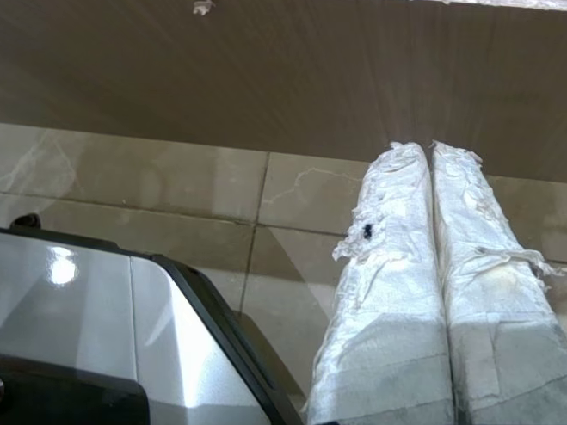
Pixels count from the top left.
(1) Checking: how far is the point at (187, 35) from my camera right now, in metres? Just the number.
Solution: 0.263
(2) Is the point at (196, 393) at less than 0.3 m from the camera? (yes/no)
Solution: no
(3) ok so the point at (89, 363) and the point at (187, 2), which one is further away from the camera in this shot
Solution: point at (89, 363)
(4) How far is the point at (71, 37) to the point at (89, 363), in metres? Just the number.
Solution: 0.236
(5) distance the point at (196, 393) and the point at (234, 8)
In metres, please. Just the number.
Solution: 0.272
(6) I'd like to know which is nearer the camera: the point at (71, 37) or the point at (440, 26).
Solution: point at (440, 26)
(7) Depth reading at the point at (234, 8), in metres? Just the number.
Solution: 0.228
